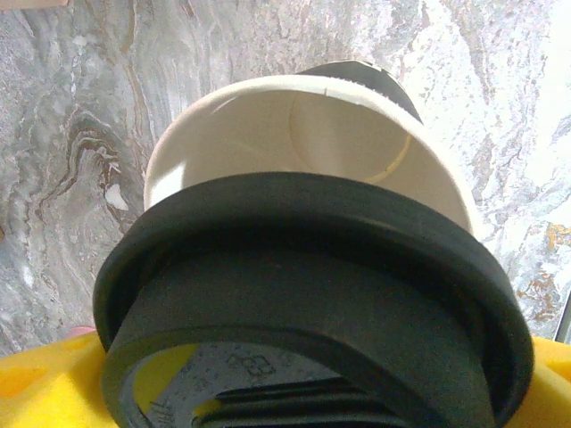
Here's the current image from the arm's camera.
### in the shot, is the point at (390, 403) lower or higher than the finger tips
Lower

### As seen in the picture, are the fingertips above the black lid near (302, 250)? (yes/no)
No

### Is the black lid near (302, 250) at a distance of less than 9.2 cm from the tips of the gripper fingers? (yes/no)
Yes

